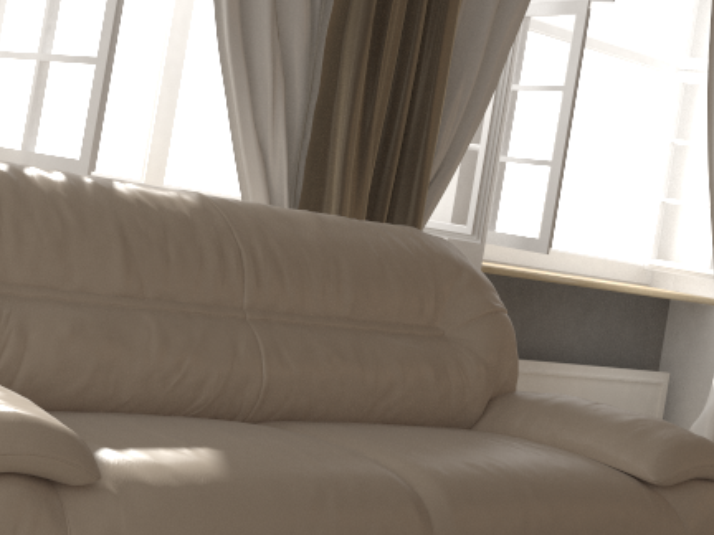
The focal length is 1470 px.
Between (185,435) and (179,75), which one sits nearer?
(185,435)

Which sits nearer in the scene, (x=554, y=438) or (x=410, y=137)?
(x=554, y=438)

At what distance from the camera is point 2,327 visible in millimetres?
2595

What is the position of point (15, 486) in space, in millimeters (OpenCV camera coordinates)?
(-483, 310, 2065)

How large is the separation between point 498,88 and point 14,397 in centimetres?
309

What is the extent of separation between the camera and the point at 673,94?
267 inches

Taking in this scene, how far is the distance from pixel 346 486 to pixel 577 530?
61 cm

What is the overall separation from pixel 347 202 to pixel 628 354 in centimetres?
288

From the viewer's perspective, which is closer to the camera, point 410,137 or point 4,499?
point 4,499

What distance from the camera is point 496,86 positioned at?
4991mm

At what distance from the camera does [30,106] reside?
409 centimetres

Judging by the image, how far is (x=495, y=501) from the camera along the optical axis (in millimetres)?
2805

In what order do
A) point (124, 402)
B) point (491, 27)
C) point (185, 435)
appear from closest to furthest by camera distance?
point (185, 435), point (124, 402), point (491, 27)

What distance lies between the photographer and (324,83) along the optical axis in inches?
162

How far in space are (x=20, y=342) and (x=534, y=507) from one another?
103 centimetres

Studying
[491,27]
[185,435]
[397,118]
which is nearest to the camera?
[185,435]

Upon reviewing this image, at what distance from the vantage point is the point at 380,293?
339 centimetres

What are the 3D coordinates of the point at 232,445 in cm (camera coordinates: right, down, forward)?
(-22, 31, 255)

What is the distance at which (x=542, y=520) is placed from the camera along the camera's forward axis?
288 centimetres

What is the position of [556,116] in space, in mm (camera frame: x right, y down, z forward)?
(843, -646, 6298)

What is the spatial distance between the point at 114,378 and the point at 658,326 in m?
4.41

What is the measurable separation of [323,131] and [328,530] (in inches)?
73.1

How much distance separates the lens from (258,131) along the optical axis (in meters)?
4.09
